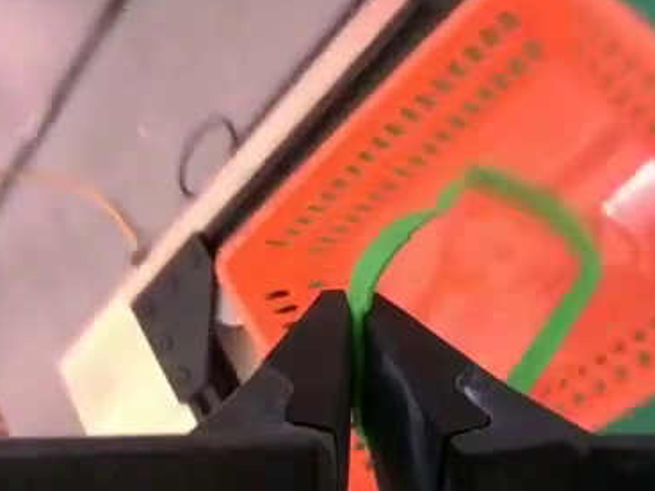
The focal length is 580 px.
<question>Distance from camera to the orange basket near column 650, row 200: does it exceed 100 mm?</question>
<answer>yes</answer>
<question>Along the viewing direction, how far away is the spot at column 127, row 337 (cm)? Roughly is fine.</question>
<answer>~33 cm</answer>
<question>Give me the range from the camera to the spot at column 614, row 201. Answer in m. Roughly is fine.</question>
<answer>~0.19 m</answer>
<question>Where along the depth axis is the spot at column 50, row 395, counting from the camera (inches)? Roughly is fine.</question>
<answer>~66 in</answer>
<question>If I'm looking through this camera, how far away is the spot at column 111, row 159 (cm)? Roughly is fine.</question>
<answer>~156 cm</answer>
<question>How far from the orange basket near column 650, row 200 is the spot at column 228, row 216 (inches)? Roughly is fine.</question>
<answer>~7 in</answer>
